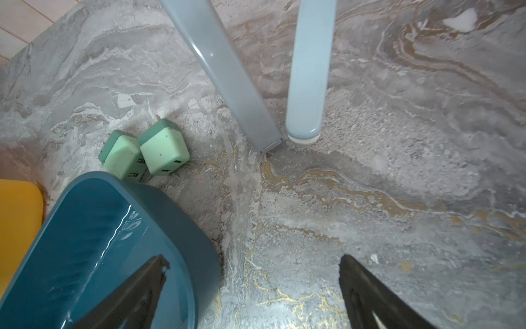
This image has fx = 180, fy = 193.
The along-axis distance from the fingertips to the dark blue plastic storage bin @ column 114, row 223 works out to 10 centimetres.
Lining the jaws up with the mint green plug @ column 161, row 142 requires a translation of 10 centimetres to the left and 2 centimetres up.
To be level with the mint green plug @ column 161, row 142, the gripper must still advance 12 centimetres.
Lining my fingers up with the dark blue plastic storage bin takes a sideways move of 16 centimetres to the left.
